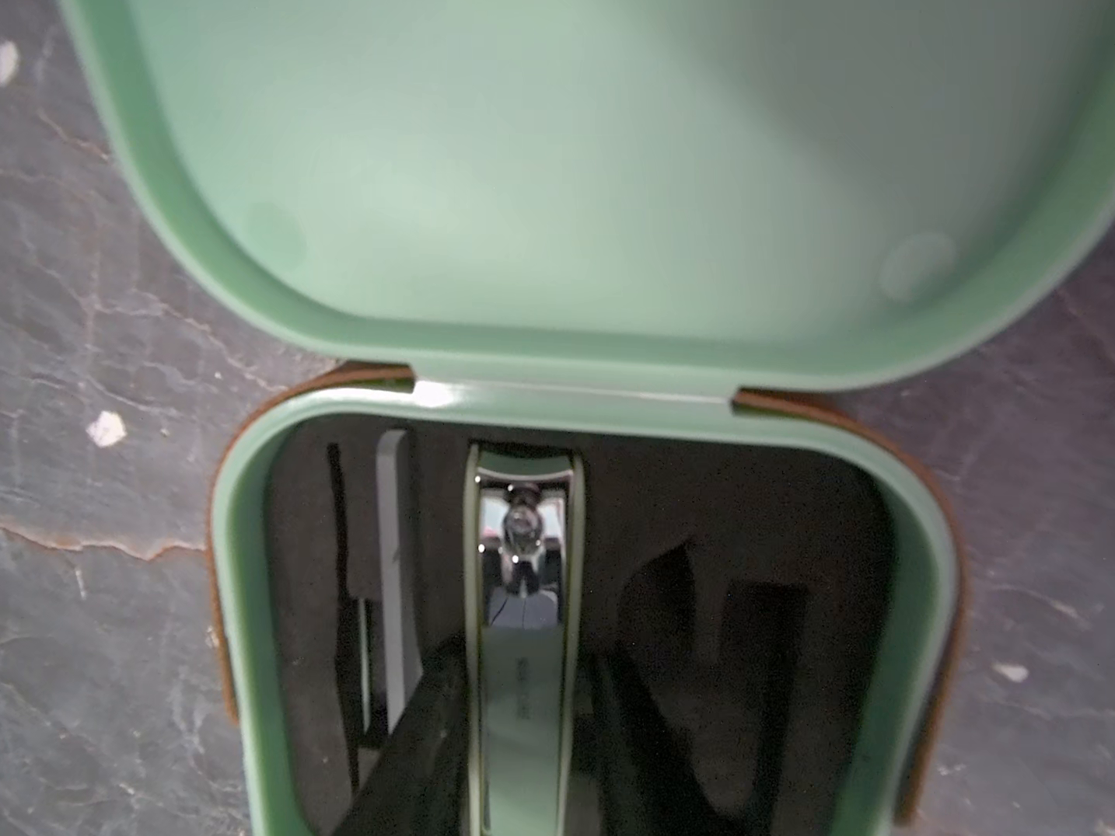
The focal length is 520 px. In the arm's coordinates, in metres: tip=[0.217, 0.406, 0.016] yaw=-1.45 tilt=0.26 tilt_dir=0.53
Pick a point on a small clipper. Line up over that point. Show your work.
Small clipper: at (523, 493)
Going straight down, the gripper lands at: (538, 687)
Gap right in the picture ≈ -0.002 m
Gap up in the picture ≈ 0.038 m
Picture right, in the arm's axes = (cos(yaw), sin(yaw)) = (cos(-1.45), sin(-1.45)) = (0.121, -0.993)
Picture up, in the arm's axes = (-sin(yaw), cos(yaw)) = (0.993, 0.121)
Move = gap right · picture right + gap up · picture up = -0.002 · (0.121, -0.993) + 0.038 · (0.993, 0.121) = (0.037, 0.007) m
Target = tip + move = (0.217, 0.406) + (0.037, 0.007) = (0.254, 0.413) m
Distance to move = √(0.037² + 0.007²) = 0.038 m
Lined up already (within 0.02 m)? 0.038 ≥ 0.02, so no
